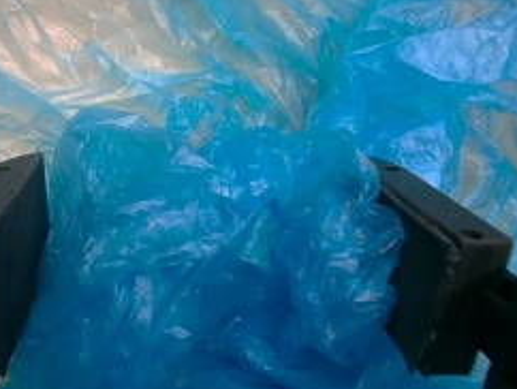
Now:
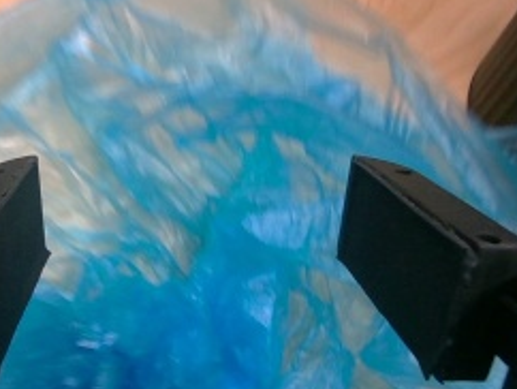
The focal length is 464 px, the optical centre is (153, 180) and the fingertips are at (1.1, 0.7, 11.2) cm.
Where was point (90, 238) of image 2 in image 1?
[166, 80]
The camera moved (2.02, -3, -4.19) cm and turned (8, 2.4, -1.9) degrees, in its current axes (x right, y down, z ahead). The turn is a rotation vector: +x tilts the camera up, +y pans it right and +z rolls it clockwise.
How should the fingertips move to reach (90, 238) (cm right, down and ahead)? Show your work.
Same point in image 1: (166, 80)
Lens distortion: small
With the camera's turn undone = (166, 80) rotated by (-8, -2.4, 1.9) degrees = (149, 146)
Shift in y = 146 - 238 = -92 px
Pixels from centre = 146 - 180 = -34 px
Depth = (focal length * move down - pixels from centre * move ahead) / shift = (464 * (-3) - (-34) * (-4.19)) / (-92) = (-1392 - 142.46) / (-92) = -1534.46 / (-92) = 16.7 cm
Right of the camera = (x - centre x) * depth / focal length = (90 - 153) * 16.7 / 464 = -2.3 cm
Down from the camera = (y - centre y) * depth / focal length = (238 - 180) * 16.7 / 464 = 2.1 cm
Offset = (right, down, depth) - fingertips = (-2.3, 2.1, 16.7) - (1.1, 0.7, 11.2) = (-3.4, 1.4, 5.5) cm
Would closing now pinch that exact spot? no
